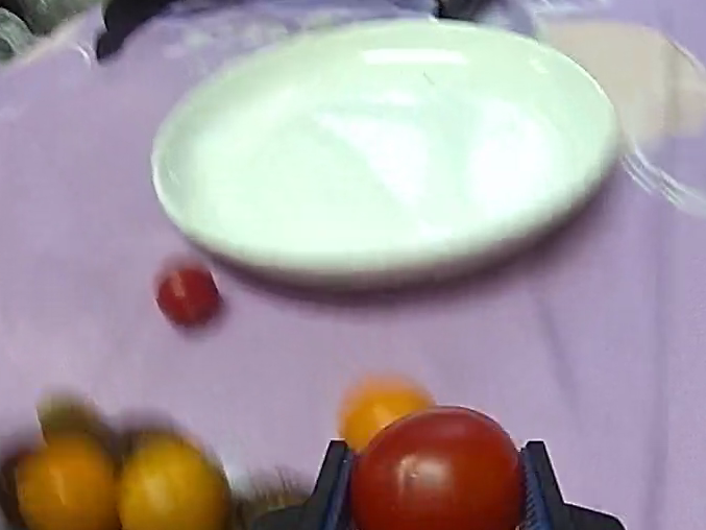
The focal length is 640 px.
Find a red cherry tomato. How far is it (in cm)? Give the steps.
Position in the image: (437, 483)
Opposite edges: (350, 488), (521, 488)
Size in the image = 521 - 350 = 171 px
Physical size ~ 2.9 cm
Depth = focal length * physical size / size in the image = 640 * 2.9 / 171 = 10.9 cm
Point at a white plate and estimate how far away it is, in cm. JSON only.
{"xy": [385, 149], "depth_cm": 36.6}
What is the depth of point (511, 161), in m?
0.348
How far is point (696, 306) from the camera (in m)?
0.270
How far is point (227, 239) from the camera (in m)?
0.270
